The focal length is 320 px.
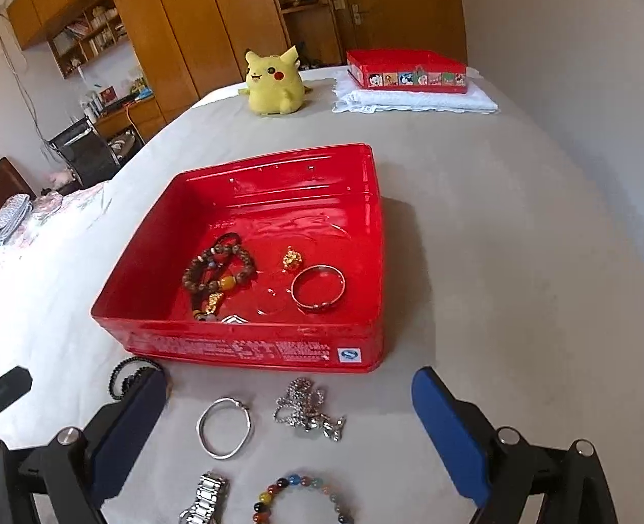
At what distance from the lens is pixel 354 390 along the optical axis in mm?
216

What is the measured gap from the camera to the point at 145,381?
8.8cm

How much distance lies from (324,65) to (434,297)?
2259mm

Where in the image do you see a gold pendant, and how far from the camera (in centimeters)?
(292, 258), 31.1 centimeters

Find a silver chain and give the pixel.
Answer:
[309, 411]

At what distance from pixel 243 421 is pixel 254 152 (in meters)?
0.446

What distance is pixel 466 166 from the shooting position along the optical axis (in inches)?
15.62

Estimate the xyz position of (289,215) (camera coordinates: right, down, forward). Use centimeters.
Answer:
(-3.8, -5.6, 37.4)

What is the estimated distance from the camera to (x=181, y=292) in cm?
31.7

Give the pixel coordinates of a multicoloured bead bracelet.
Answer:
[301,519]

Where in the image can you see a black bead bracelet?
(125,370)

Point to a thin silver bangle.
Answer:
(224,427)

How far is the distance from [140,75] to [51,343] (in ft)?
10.111

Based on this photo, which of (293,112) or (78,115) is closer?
(293,112)

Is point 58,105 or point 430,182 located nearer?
point 430,182

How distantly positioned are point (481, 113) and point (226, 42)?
186.8cm

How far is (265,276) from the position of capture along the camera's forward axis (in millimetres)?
311

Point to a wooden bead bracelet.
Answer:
(217, 271)

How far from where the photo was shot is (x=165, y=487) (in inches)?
6.75

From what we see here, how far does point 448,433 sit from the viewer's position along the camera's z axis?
78mm

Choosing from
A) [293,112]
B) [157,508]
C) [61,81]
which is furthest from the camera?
[61,81]

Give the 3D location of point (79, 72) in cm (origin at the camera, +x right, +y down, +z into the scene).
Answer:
(-225.0, -193.4, 194.7)

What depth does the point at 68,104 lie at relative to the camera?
6.669 ft
